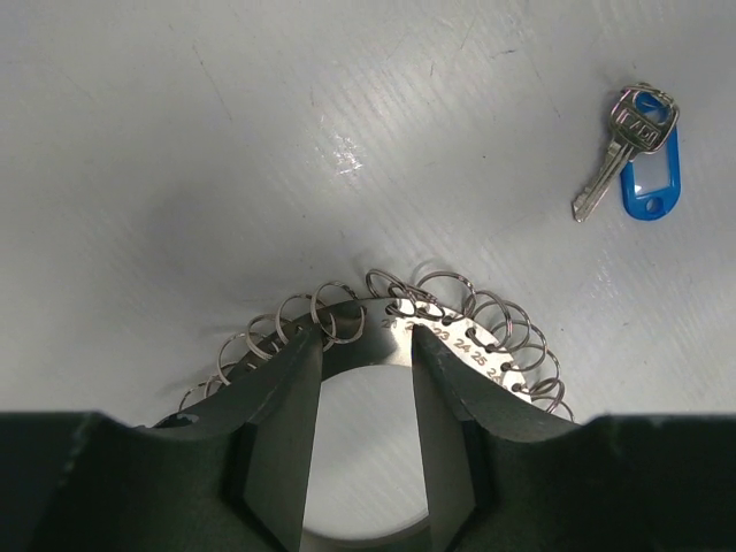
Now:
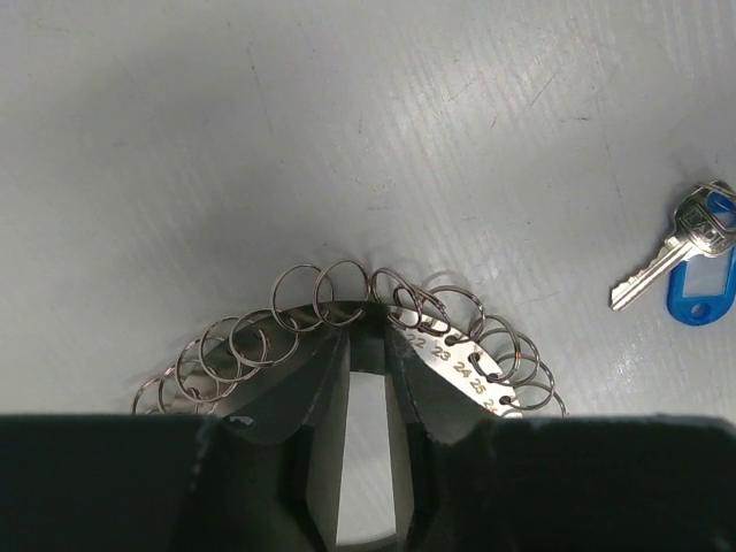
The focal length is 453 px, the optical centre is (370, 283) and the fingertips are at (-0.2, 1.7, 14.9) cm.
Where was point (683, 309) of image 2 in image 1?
[639, 207]
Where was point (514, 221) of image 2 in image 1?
[471, 157]
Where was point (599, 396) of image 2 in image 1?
[586, 305]
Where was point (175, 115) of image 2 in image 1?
[138, 122]
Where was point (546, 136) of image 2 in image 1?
[481, 74]
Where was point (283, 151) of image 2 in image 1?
[247, 136]
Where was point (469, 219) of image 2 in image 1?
[431, 164]
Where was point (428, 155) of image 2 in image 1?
[379, 113]
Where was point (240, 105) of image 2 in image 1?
[198, 100]
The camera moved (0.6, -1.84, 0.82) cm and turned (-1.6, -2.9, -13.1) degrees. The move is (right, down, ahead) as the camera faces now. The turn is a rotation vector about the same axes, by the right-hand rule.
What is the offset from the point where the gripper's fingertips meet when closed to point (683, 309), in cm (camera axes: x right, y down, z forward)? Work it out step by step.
Same point in image 1: (639, 207)
Lens distortion: small
Without the rotation = (639, 207) rotated by (1.6, 2.9, 13.1) degrees = (684, 259)
Parallax in y = 259 - 309 = -50 px
Pixels from centre = 259 - 283 = -24 px
Depth = (focal length * move down - pixels from centre * move ahead) / parallax = (453 * (-1.84) - (-24) * 0.82) / (-50) = (-833.52 - (-19.68)) / (-50) = -813.84 / (-50) = 16.3 cm
Right of the camera: about 11.4 cm
Down from the camera: about 1.0 cm
Offset = (right, down, depth) - fingertips = (11.4, 1.0, 16.3) - (-0.2, 1.7, 14.9) = (11.6, -0.7, 1.4) cm
Between the fingers? no
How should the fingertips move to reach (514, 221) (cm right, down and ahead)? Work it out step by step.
Same point in image 1: (471, 157)
Lens distortion: small
Without the rotation = (471, 157) rotated by (1.6, 2.9, 13.1) degrees = (524, 171)
Parallax in y = 171 - 221 = -50 px
Pixels from centre = 171 - 283 = -112 px
Depth = (focal length * move down - pixels from centre * move ahead) / parallax = (453 * (-1.84) - (-112) * 0.82) / (-50) = (-833.52 - (-91.84)) / (-50) = -741.68 / (-50) = 14.8 cm
Right of the camera = (x - centre x) * depth / focal length = (514 - 370) * 14.8 / 453 = 4.7 cm
Down from the camera = (y - centre y) * depth / focal length = (221 - 283) * 14.8 / 453 = -2.0 cm
Offset = (right, down, depth) - fingertips = (4.7, -2.0, 14.8) - (-0.2, 1.7, 14.9) = (4.9, -3.7, -0.1) cm
Between the fingers? no
